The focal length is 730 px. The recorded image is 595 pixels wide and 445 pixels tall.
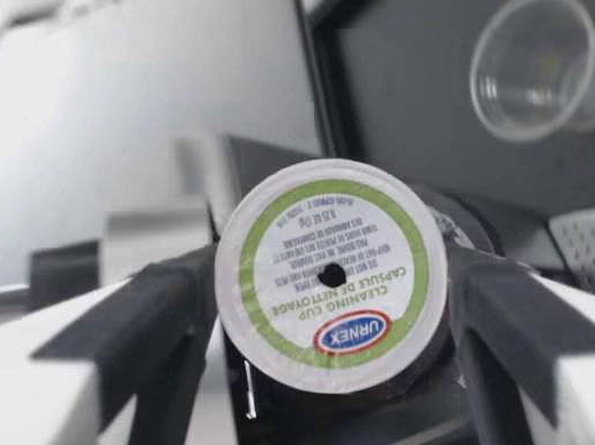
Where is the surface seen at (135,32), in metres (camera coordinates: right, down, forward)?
(-0.188, -0.222, 0.859)

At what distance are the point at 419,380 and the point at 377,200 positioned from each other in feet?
0.44

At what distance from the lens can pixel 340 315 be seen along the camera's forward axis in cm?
12.3

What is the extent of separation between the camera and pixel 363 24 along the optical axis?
2.261ft

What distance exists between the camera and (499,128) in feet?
1.53

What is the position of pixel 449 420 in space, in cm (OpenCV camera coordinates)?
(4.9, 6.4, 23.3)

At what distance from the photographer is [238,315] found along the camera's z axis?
0.404 ft

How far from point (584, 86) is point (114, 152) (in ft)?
1.77

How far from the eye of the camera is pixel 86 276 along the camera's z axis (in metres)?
0.25

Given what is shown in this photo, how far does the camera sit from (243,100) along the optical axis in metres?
0.80

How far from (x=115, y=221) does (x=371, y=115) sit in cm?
46.5

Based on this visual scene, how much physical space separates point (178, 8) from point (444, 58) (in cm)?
37.6

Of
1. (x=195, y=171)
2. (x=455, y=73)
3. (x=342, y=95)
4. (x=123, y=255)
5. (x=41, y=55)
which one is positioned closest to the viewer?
(x=123, y=255)

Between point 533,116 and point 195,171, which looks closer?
point 195,171

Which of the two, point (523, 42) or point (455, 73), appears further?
point (455, 73)

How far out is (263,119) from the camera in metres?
0.78

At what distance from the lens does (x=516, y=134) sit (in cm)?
45.6
